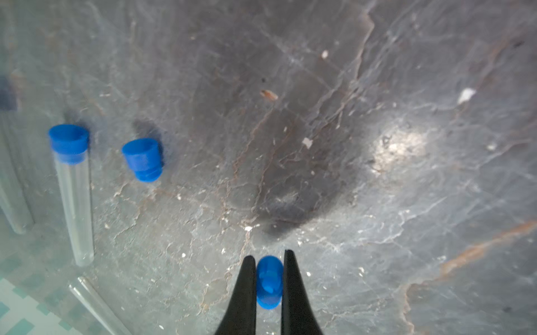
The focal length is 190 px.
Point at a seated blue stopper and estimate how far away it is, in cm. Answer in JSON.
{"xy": [70, 136], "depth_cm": 11.3}
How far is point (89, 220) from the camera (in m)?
0.17
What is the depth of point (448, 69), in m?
0.06
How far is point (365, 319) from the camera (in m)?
0.13
